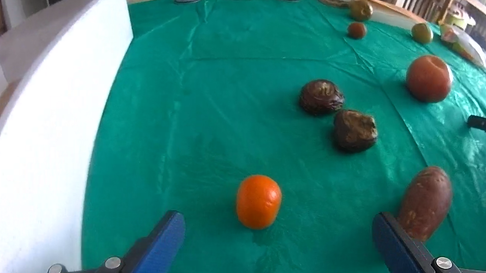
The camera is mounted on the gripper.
> Moving sideways, through which edge could the dark wrinkled fruit seen at (355, 133) leave the frame only after the longer trip: right or left?
left
> Sweeping your gaze down the frame from its upper edge, which would you notice first, the dark wrinkled fruit seen at (355, 133) or the sweet potato seen at (427, 198)?
the dark wrinkled fruit
> If the orange seen at (258, 196) were knocked directly away from the dark wrinkled fruit seen at (355, 133), would it slide toward the right or left edge of the picture?
left
> Mirror this picture across its vertical midline: is the sweet potato seen at (427, 198) now right or left of centre?
left
> Measuring horizontal pixel position from the image's left edge, is the sweet potato seen at (427, 198) farther from that edge than the orange seen at (258, 196)?
yes
